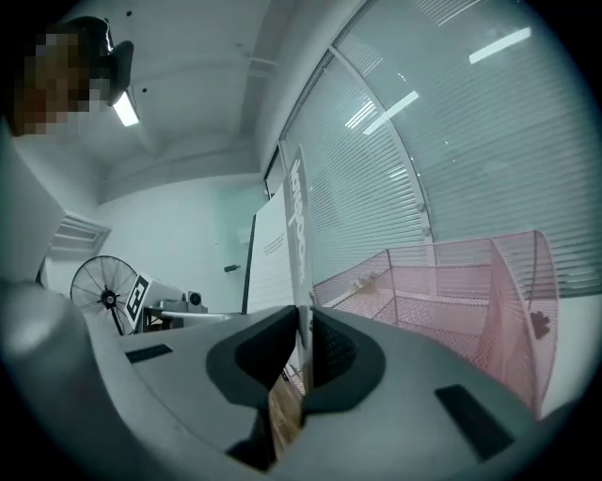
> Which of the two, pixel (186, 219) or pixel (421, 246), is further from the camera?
pixel (186, 219)
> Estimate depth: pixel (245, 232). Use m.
2.06 metres
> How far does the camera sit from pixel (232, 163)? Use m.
2.14 metres
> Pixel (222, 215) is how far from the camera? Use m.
1.97 metres
